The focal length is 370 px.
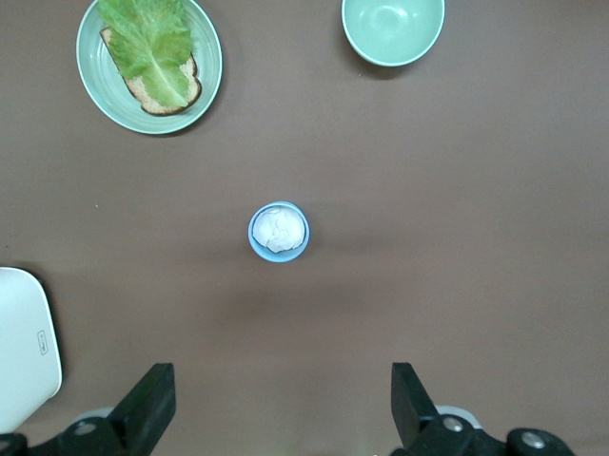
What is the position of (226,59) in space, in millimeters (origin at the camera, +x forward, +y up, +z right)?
(532, 251, -117)

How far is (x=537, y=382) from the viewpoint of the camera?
646 mm

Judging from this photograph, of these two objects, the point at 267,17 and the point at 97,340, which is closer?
the point at 267,17

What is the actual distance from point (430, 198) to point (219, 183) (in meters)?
0.33

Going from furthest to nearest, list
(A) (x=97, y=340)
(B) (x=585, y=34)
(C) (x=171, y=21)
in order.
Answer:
1. (A) (x=97, y=340)
2. (B) (x=585, y=34)
3. (C) (x=171, y=21)

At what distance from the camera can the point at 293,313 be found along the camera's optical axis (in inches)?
24.08

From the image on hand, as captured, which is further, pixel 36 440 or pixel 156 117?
pixel 36 440

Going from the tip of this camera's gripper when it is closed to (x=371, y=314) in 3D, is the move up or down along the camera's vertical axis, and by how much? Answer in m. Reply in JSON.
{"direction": "down", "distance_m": 0.076}

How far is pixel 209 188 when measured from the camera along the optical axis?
1.864ft

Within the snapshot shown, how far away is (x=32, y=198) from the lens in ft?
1.85

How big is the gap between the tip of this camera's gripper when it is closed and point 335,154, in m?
0.44

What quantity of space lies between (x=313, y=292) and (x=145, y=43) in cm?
43.6

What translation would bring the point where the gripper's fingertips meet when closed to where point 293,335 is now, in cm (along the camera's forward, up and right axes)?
(45.5, -11.2, -1.3)

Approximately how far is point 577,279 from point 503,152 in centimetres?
25.4

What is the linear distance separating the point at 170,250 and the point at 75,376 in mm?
287

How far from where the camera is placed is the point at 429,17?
496 mm

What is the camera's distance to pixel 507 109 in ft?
1.82

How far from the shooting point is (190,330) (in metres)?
0.61

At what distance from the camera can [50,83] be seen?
0.53 meters

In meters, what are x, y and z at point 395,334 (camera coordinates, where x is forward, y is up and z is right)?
(0.623, -0.174, 0.149)

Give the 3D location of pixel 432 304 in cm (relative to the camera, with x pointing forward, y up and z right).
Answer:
(61.3, -12.1, 20.8)

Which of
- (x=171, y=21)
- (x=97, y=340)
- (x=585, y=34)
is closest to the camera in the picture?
(x=171, y=21)

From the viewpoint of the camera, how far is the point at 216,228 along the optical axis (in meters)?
0.58

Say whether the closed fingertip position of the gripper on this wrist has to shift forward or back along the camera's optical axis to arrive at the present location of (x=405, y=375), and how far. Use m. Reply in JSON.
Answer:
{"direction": "back", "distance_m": 0.030}

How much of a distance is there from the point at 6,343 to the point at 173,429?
30.6 cm

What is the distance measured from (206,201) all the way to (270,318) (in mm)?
218
